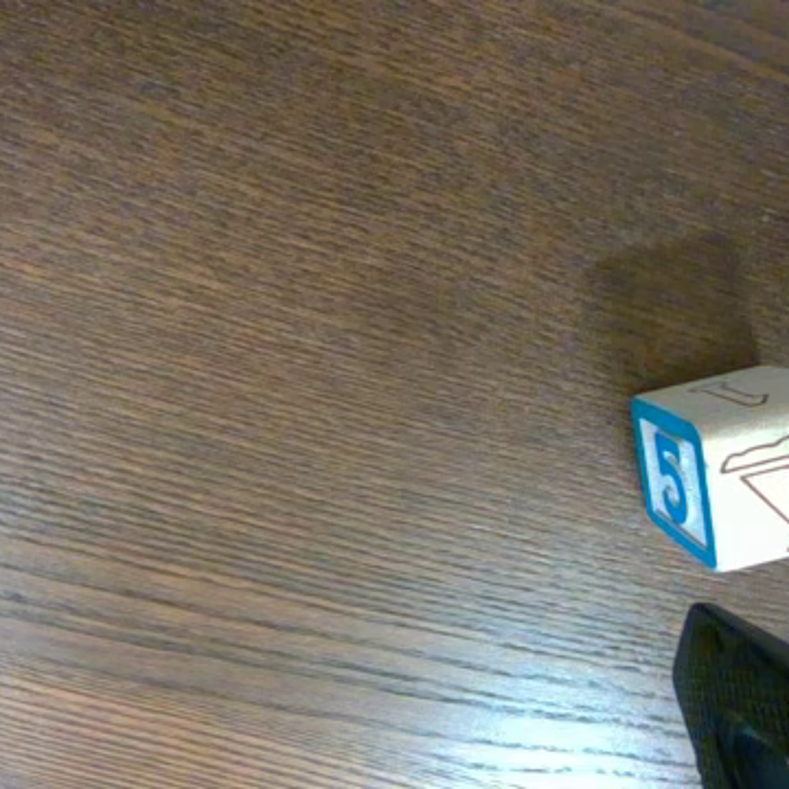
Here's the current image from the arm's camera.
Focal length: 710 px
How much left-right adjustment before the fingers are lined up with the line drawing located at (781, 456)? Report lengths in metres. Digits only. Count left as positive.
-0.083

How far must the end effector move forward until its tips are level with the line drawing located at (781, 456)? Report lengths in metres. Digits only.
0.040

